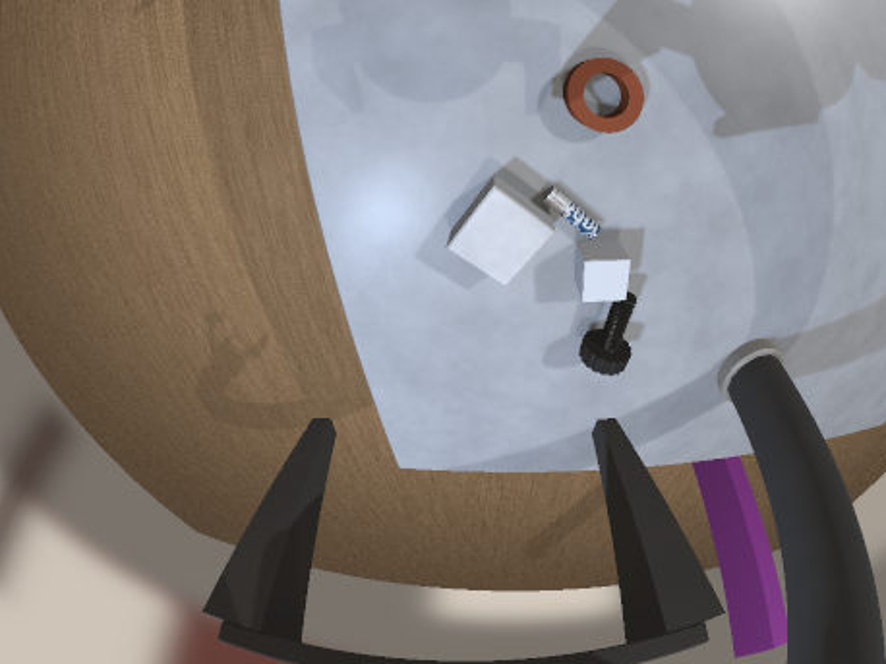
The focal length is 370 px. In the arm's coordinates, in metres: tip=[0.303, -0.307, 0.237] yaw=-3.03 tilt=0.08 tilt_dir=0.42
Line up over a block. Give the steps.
Block: pixel (500, 231)
Where the gripper would land: (481, 235)
Offset right in the image ≈ 0.012 m
Offset up in the image ≈ 0.003 m
Image right, in the arm's axes = (cos(yaw), sin(yaw)) = (cos(-3.03), sin(-3.03)) = (-0.994, -0.111)
Image up, in the arm's axes = (-sin(yaw), cos(yaw)) = (0.111, -0.994)
Move = offset right × image right + offset up × image up = 0.012 × (-0.994, -0.111) + 0.003 × (0.111, -0.994) = (-0.012, -0.004) m
Goal = tip + move = (0.303, -0.307) + (-0.012, -0.004) = (0.291, -0.311) m
Distance to move = √((-0.012)² + (-0.004)²) = 0.013 m
Lined up before the move (within 0.02 m)? 0.013 < 0.02, so yes
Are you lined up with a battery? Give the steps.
Battery: pixel (571, 211)
Where the gripper would land: (481, 235)
Offset right in the image ≈ 0.066 m
Offset up in the image ≈ 0.014 m
Image right, in the arm's axes = (cos(yaw), sin(yaw)) = (cos(-3.03), sin(-3.03)) = (-0.994, -0.111)
Image up, in the arm's axes = (-sin(yaw), cos(yaw)) = (0.111, -0.994)
Move = offset right × image right + offset up × image up = 0.066 × (-0.994, -0.111) + 0.014 × (0.111, -0.994) = (-0.064, -0.021) m
Goal = tip + move = (0.303, -0.307) + (-0.064, -0.021) = (0.239, -0.328) m
Distance to move = √((-0.064)² + (-0.021)²) = 0.067 m
Lined up (within 0.02 m)? 0.067 ≥ 0.02, so no
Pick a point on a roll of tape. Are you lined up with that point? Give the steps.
Roll of tape: pixel (625, 103)
Where the gripper would land: (481, 235)
Offset right in the image ≈ 0.096 m
Offset up in the image ≈ 0.100 m
Image right, in the arm's axes = (cos(yaw), sin(yaw)) = (cos(-3.03), sin(-3.03)) = (-0.994, -0.111)
Image up, in the arm's axes = (-sin(yaw), cos(yaw)) = (0.111, -0.994)
Move = offset right × image right + offset up × image up = 0.096 × (-0.994, -0.111) + 0.100 × (0.111, -0.994) = (-0.084, -0.110) m
Goal = tip + move = (0.303, -0.307) + (-0.084, -0.110) = (0.219, -0.417) m
Distance to move = √((-0.084)² + (-0.110)²) = 0.138 m
Lined up (within 0.02 m)? 0.138 ≥ 0.02, so no
